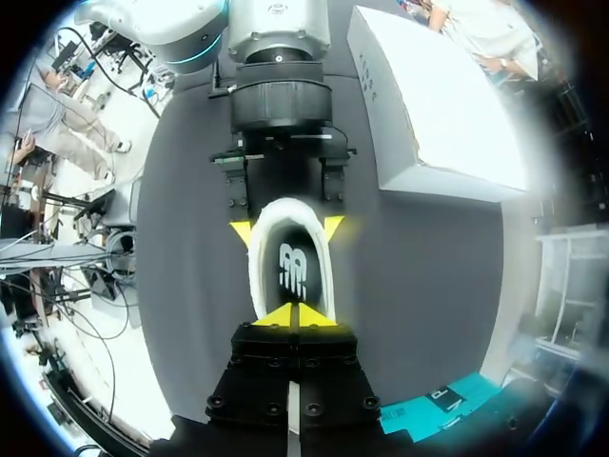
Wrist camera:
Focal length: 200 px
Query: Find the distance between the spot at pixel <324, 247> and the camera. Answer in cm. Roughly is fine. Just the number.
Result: 17
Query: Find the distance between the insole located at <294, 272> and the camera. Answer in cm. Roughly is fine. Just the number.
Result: 21
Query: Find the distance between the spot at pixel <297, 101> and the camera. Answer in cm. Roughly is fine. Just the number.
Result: 10
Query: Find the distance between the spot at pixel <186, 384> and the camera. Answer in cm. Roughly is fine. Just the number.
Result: 24
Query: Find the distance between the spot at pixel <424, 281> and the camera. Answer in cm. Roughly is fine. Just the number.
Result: 25
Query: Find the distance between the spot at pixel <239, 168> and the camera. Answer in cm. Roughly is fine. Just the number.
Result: 17
